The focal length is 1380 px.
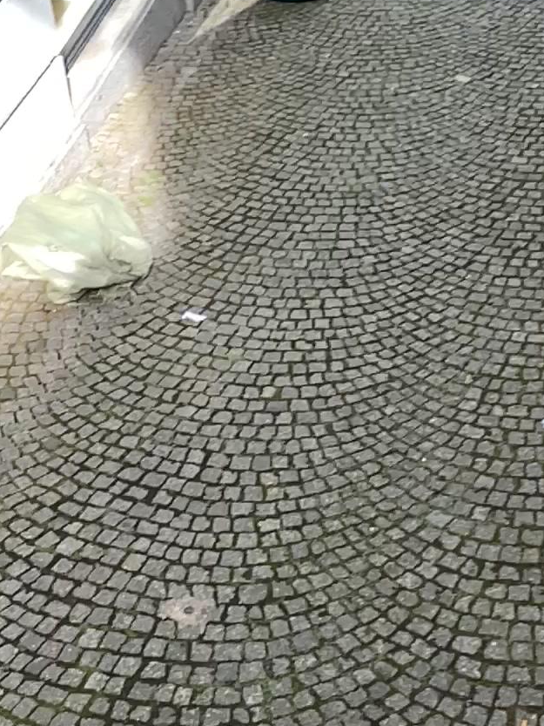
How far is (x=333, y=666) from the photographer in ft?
11.4

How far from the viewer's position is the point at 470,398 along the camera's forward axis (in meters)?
4.42

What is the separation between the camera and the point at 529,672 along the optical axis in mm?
3426

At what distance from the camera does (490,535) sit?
3.87 meters

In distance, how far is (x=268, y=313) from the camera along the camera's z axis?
4876 mm

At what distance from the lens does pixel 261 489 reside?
409 cm

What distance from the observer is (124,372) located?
15.2ft

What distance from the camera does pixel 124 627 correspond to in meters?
3.64
